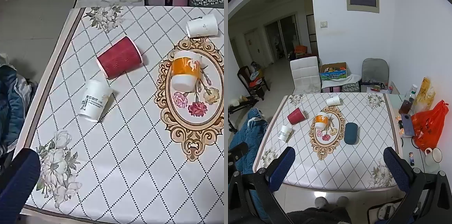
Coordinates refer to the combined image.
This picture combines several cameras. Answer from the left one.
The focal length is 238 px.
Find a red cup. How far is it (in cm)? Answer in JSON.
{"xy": [120, 57], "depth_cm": 63.0}
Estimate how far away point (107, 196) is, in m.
0.485
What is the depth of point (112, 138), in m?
0.570
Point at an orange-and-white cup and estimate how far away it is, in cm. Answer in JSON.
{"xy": [185, 70], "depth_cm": 58.8}
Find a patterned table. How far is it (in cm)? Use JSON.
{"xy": [134, 185], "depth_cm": 49.8}
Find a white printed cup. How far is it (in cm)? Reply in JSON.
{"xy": [95, 99], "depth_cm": 57.0}
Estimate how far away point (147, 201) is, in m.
0.475
